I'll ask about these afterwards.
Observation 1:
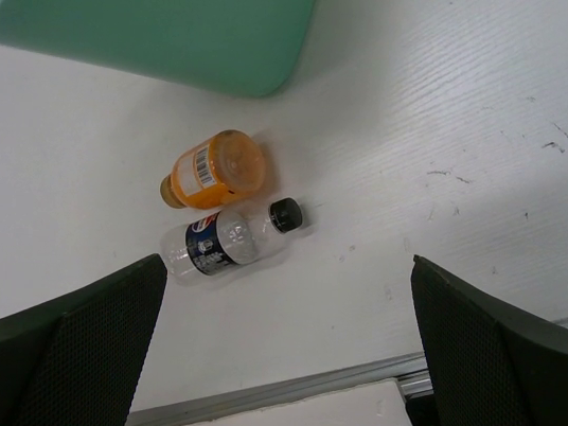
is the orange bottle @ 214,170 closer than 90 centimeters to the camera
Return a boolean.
true

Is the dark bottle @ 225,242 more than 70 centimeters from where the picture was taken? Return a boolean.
false

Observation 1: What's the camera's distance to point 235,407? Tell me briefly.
Maybe 47 centimeters.

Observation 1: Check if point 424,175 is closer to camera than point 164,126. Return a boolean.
true

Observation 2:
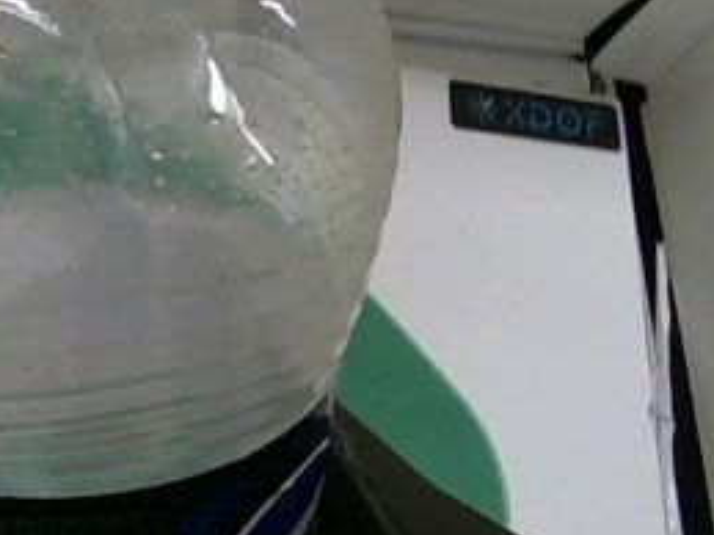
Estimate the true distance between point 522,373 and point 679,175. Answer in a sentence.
It's about 19 centimeters.

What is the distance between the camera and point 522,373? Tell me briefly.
About 62 centimeters.

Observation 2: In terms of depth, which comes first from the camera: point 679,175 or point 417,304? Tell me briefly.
Looks like point 417,304.

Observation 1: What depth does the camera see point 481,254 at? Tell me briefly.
Maybe 33 centimeters.

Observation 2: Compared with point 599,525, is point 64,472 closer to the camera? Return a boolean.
true

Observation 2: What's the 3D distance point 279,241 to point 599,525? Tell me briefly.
roughly 54 centimeters

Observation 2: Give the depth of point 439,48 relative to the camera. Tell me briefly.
Estimated at 69 centimeters.

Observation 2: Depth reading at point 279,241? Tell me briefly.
Looks like 10 centimeters.

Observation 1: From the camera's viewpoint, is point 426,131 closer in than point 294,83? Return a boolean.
true

